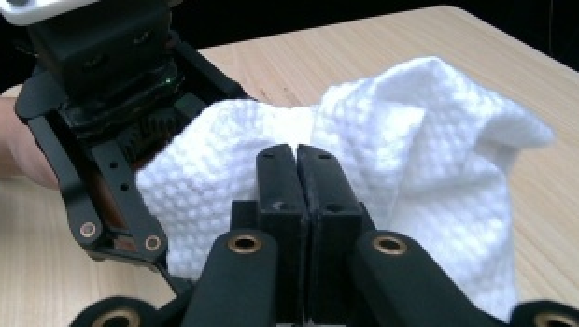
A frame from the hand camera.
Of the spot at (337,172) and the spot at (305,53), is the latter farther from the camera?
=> yes
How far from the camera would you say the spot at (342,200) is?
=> 0.077 metres
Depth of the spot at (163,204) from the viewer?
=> 0.106 metres
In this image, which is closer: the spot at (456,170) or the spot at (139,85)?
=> the spot at (456,170)
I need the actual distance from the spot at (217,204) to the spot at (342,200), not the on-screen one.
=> 0.034 metres
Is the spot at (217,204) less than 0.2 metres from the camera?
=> yes
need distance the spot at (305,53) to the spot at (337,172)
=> 0.416 metres
